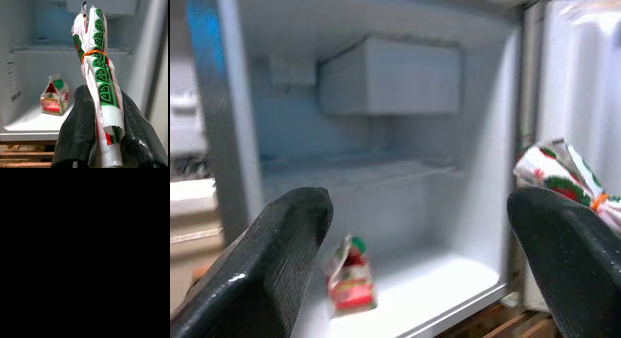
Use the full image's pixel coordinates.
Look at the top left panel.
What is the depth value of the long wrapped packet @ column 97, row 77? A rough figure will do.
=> 72 mm.
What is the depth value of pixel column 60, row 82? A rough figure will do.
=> 420 mm.
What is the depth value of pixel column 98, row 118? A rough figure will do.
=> 63 mm.
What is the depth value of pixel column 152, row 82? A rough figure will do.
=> 307 mm.
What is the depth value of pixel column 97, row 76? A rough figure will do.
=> 73 mm.
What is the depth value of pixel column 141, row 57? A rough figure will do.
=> 333 mm.
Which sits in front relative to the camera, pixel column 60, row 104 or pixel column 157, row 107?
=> Pixel column 157, row 107.
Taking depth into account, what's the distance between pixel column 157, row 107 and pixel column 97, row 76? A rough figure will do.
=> 249 mm.
